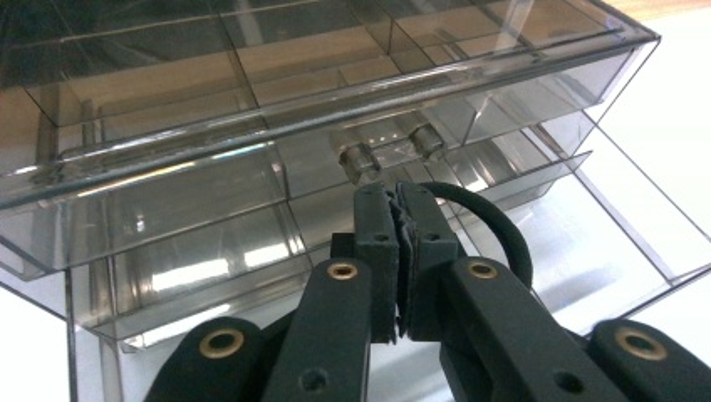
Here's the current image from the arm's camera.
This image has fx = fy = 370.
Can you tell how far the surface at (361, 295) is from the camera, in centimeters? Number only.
6.6

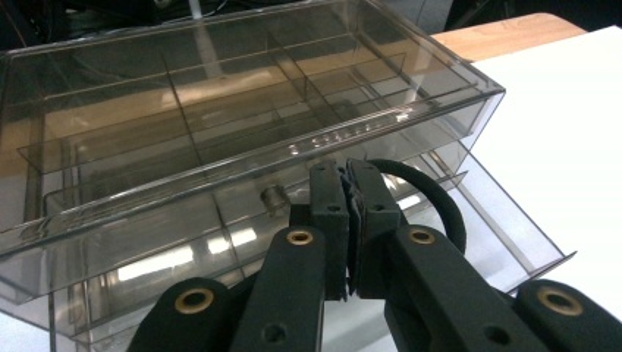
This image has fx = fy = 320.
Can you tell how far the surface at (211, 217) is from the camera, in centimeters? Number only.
13.4

